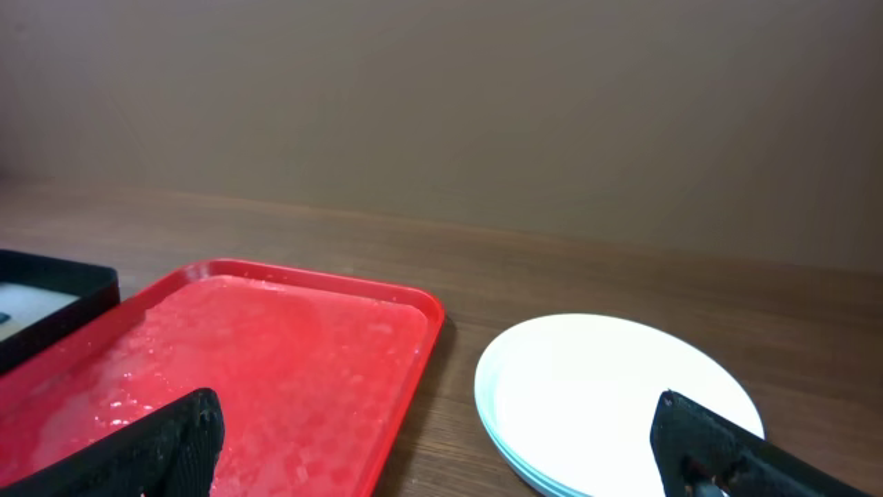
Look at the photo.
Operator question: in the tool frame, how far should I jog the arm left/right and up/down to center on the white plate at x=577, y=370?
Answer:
Shift 11.4 centimeters to the right and 17.5 centimeters down.
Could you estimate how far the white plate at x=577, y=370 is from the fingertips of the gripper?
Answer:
Distance is 30.5 centimeters.
